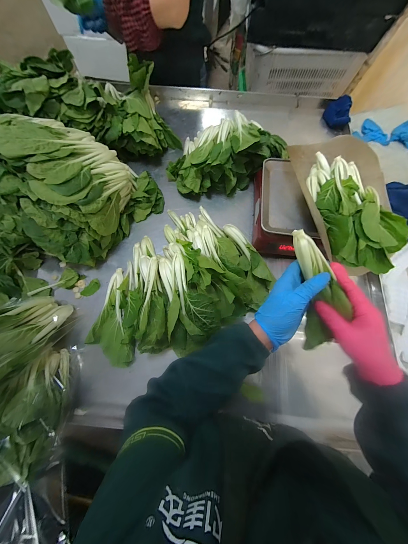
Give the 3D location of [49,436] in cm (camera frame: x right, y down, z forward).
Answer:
(-30.8, 32.7, 39.5)

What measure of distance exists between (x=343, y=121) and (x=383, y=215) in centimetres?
51.5

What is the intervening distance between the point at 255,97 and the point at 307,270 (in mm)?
866

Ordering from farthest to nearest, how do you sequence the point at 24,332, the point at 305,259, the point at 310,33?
the point at 310,33, the point at 24,332, the point at 305,259

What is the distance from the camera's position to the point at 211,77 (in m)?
1.924

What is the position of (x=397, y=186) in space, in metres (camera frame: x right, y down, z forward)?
(0.655, -0.288, 0.672)

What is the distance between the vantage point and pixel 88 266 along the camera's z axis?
1.927ft

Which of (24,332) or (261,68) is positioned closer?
(24,332)

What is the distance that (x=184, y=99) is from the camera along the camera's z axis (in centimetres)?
83.7

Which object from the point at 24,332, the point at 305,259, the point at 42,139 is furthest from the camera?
the point at 42,139

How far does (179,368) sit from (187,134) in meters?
0.810

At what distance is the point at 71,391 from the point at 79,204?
0.442 metres

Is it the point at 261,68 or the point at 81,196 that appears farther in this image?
the point at 261,68

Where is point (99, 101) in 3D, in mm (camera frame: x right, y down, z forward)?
(-354, -580, 677)

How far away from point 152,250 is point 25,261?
0.393 m

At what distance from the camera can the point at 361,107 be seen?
41.01 inches

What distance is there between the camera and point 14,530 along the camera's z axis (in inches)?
14.76

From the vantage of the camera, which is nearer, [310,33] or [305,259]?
[305,259]

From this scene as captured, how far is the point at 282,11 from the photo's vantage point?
32.27 inches

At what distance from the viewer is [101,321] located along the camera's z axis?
52.7cm

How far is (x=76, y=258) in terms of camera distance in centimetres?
54.4

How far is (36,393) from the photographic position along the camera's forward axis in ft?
1.346

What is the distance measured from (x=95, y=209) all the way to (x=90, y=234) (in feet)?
0.220
